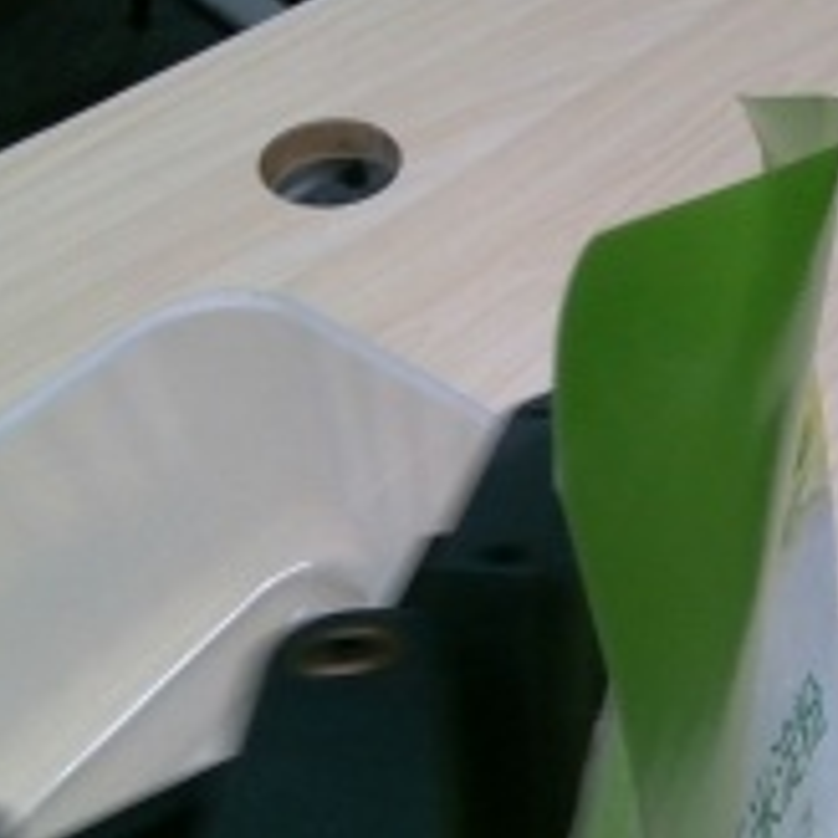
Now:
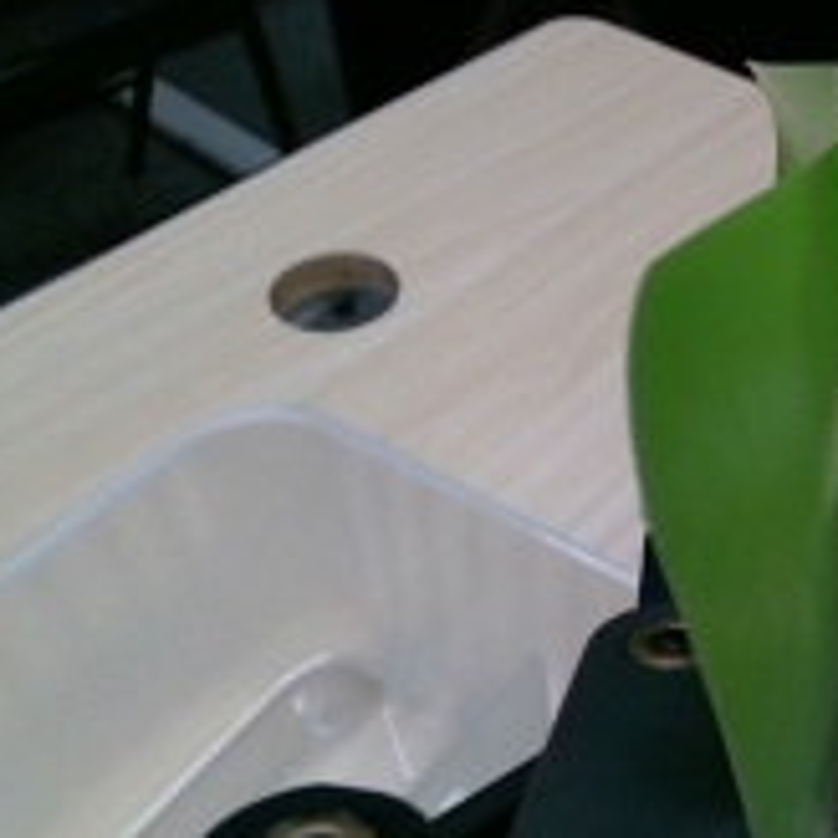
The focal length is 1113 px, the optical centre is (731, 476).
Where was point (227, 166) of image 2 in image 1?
[232, 20]
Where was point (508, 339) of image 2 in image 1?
[516, 222]
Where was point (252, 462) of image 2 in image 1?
[222, 353]
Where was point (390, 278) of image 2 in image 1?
[391, 149]
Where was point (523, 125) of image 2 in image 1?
out of view
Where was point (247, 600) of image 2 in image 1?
[221, 501]
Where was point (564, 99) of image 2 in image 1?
out of view
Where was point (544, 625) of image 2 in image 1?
hidden
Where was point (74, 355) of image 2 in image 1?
[46, 221]
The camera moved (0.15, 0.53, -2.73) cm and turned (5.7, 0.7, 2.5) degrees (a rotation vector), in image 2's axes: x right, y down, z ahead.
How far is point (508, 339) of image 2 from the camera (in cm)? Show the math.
Same point in image 1: (516, 222)
Lens distortion: small
With the camera's turn undone = (516, 222) rotated by (-5.7, -0.7, -2.5) degrees = (497, 345)
Shift in x = 497 - 508 = -11 px
Pixels from centre = 497 - 731 = -234 px
Depth = (focal length * move right - pixels from centre * move ahead) / shift = (1113 * 0.15 - (-234) * (-2.73)) / (-11) = (166.95 - 638.82) / (-11) = -471.87 / (-11) = 42.9 cm
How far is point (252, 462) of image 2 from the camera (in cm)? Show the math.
Same point in image 1: (222, 353)
Lens distortion: small
With the camera's turn undone = (222, 353) rotated by (-5.7, -0.7, -2.5) degrees = (206, 486)
Shift in x = 206 - 252 = -46 px
Pixels from centre = 206 - 731 = -525 px
Depth = (focal length * move right - pixels from centre * move ahead) / shift = (1113 * 0.15 - (-525) * (-2.73)) / (-46) = (166.95 - 1433.25) / (-46) = -1266.3 / (-46) = 27.5 cm
